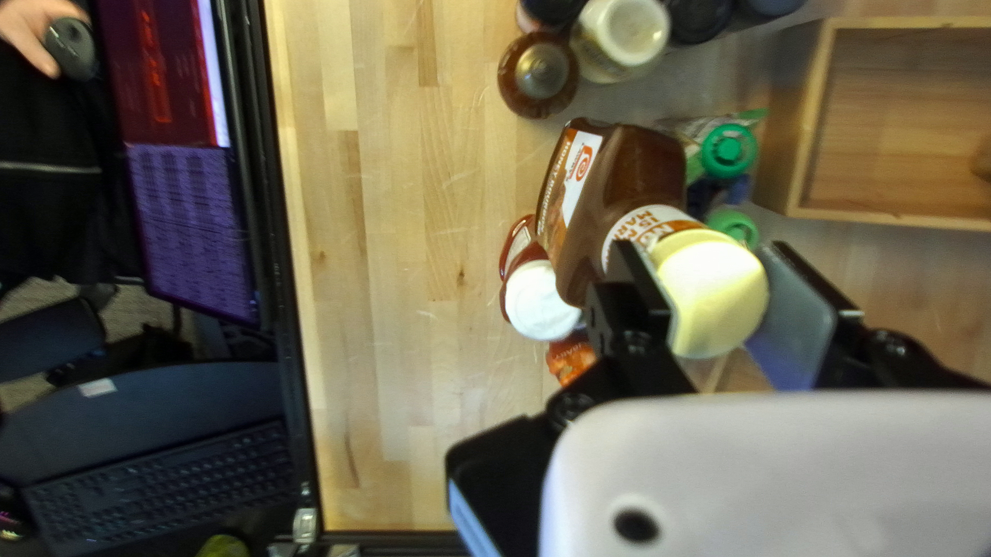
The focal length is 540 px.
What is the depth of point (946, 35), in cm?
42.7
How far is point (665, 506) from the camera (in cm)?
7.3
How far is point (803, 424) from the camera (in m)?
0.085
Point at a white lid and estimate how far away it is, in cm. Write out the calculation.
Position in the image: (545, 317)
Edges: (516, 270), (559, 338)
Apparent size = √((559 - 516)² + (338 - 270)²) = 80 px
Actual size ≈ 5.6 cm
Depth = focal length × actual size / apparent size = 540 × 5.6 / 80 = 37.8 cm
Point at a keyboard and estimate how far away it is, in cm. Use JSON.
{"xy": [163, 492], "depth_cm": 82.8}
